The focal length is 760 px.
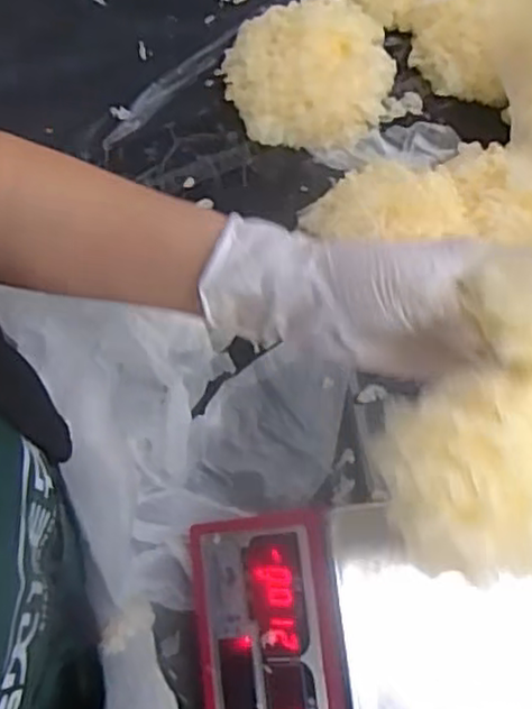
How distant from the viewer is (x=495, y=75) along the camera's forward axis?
2.043 ft

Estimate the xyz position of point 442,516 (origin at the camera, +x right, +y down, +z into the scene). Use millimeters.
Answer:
(69, 63, 304)

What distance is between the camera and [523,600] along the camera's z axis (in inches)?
18.09

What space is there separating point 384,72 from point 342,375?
0.247 metres

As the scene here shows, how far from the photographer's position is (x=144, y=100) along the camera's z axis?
64.0 centimetres

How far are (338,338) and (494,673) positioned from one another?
0.232m

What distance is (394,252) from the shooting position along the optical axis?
34.8 cm

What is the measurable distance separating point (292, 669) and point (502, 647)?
0.126m

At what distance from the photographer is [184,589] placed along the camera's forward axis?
0.539 metres

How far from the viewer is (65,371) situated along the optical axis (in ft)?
1.773

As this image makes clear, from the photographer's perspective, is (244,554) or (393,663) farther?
(244,554)

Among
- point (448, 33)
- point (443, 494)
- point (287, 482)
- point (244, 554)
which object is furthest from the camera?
point (448, 33)

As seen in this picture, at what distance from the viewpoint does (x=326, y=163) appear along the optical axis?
63.7 centimetres

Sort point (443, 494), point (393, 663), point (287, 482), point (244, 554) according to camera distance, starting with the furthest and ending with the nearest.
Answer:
point (287, 482) > point (244, 554) > point (393, 663) > point (443, 494)

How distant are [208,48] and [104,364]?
302 mm

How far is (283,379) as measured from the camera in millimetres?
582

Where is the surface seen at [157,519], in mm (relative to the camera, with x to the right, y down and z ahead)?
(-76, 115, 534)

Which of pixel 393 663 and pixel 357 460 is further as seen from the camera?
pixel 357 460

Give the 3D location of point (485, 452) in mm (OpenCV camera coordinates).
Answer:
(84, 38, 300)

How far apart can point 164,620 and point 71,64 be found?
464 millimetres

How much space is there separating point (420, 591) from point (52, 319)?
30.1 centimetres

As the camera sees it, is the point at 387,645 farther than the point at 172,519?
No

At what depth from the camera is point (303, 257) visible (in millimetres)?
357
